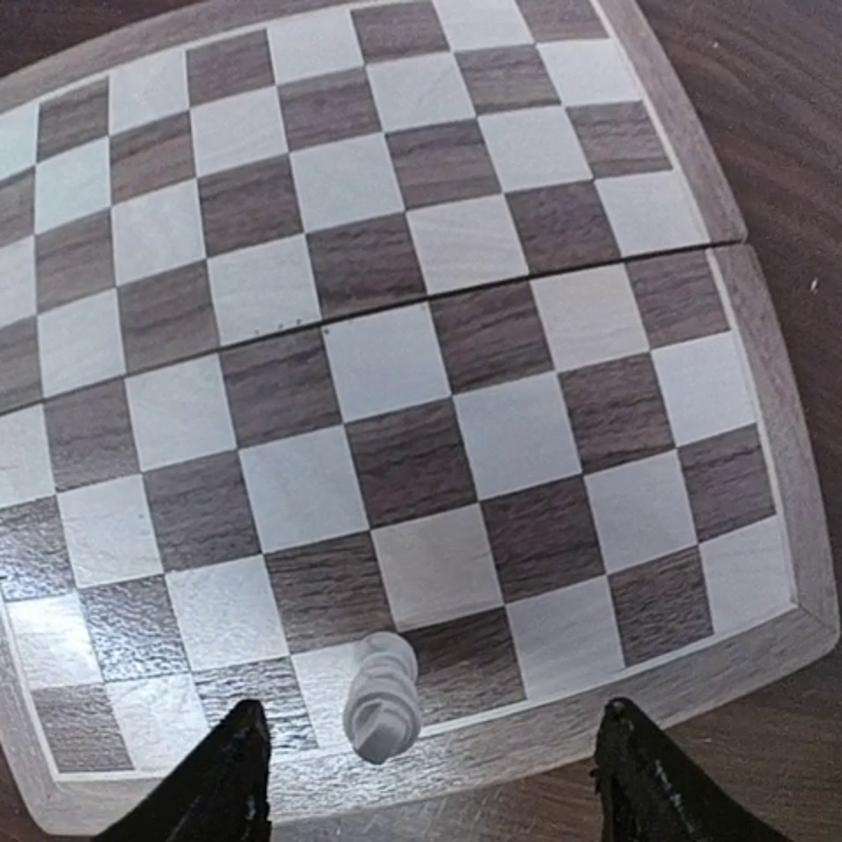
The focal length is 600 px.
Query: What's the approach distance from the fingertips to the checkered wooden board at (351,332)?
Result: around 0.10 m
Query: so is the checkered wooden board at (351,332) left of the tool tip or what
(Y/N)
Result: Y
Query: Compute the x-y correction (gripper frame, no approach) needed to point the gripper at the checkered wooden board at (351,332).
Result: left by 0.02 m, then up by 0.04 m
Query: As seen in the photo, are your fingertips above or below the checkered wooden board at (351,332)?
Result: below
